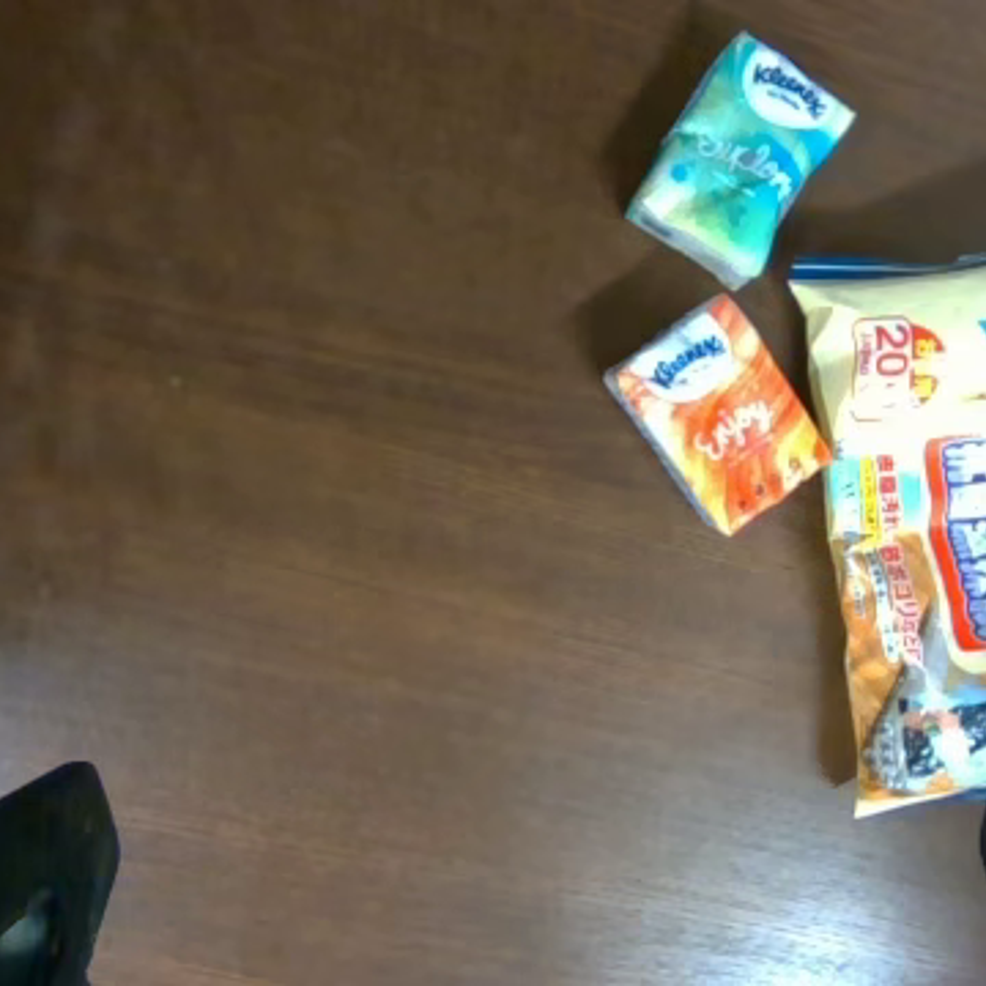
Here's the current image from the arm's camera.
gripper advance to level with the packet at pixel (x=970, y=354): 24.6 cm
the orange kleenex pack at pixel (x=702, y=387) fingertip range: 24.4 cm
the packet at pixel (x=970, y=354) lateral offset: 15.3 cm to the right
